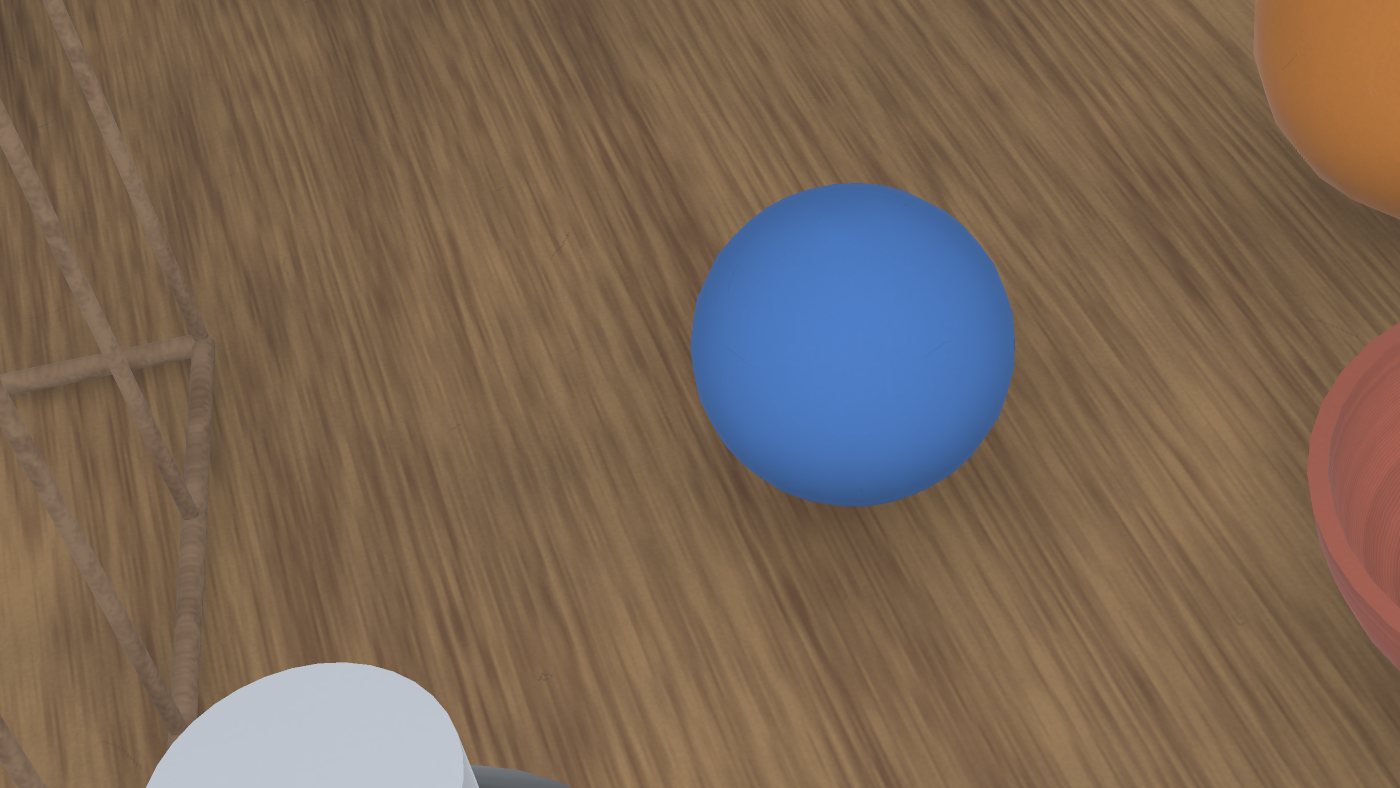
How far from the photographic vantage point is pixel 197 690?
1.190ft

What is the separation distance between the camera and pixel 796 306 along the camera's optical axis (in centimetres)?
33.7

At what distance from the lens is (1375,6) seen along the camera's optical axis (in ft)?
1.17

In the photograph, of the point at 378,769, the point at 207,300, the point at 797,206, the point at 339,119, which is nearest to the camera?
the point at 378,769

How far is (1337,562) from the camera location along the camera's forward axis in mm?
304

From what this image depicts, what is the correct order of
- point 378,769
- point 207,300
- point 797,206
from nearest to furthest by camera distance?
point 378,769, point 797,206, point 207,300

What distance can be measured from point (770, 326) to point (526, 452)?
7.5 cm

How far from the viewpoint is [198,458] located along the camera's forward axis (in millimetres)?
401

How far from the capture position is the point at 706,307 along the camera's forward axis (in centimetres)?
35.2

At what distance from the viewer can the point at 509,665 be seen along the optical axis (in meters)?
0.36

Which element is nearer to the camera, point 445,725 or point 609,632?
point 445,725

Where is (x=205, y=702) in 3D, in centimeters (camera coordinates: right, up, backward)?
(-8.5, -5.3, -36.5)

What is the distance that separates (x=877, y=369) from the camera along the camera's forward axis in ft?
1.10

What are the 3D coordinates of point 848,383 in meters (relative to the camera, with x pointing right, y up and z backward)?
(0.023, 0.002, -0.336)

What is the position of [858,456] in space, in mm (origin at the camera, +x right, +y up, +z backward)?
(25, -10, -342)

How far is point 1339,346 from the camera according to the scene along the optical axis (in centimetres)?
38.2

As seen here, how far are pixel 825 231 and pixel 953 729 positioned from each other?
8.2 centimetres

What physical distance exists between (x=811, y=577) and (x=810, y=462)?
27 millimetres

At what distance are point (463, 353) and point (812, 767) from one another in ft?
0.41

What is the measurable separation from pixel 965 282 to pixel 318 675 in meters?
0.17

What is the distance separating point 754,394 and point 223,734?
0.16m

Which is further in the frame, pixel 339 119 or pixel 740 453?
pixel 339 119

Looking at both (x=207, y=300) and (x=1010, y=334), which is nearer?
(x=1010, y=334)
